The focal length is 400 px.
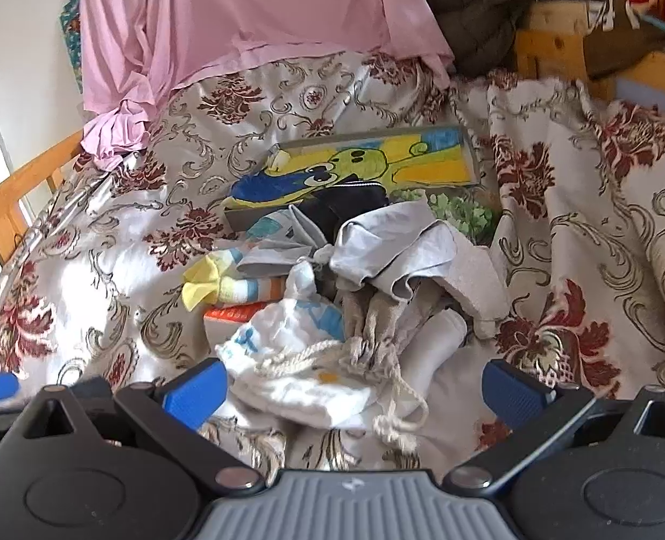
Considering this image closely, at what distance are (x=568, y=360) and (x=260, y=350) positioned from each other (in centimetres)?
23.5

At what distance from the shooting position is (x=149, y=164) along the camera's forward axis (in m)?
0.774

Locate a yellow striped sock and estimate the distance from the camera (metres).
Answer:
[226, 285], 0.346 metres

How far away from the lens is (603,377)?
228 mm

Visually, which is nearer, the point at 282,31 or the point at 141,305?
the point at 141,305

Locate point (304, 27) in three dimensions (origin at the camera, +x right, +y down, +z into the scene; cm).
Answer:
(-9.4, -72.6, 103.7)

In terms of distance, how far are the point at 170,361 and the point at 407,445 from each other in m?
0.254

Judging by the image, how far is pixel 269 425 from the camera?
0.914 feet

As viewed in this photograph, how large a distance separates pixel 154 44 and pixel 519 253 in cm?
119.2

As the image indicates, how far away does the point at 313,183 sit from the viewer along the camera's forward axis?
0.641 metres

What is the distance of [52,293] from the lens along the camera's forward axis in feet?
1.289

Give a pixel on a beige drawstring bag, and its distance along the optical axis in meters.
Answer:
(377, 349), 0.282 meters

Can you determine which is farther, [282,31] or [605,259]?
[282,31]

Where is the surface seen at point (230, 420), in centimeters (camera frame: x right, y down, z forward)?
(-7.9, 11.4, 28.3)

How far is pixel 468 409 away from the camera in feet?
0.887

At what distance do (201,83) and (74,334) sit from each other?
738mm

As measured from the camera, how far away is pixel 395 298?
0.947 ft

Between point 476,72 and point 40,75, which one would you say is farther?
point 40,75

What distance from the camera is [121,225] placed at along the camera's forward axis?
21.96 inches
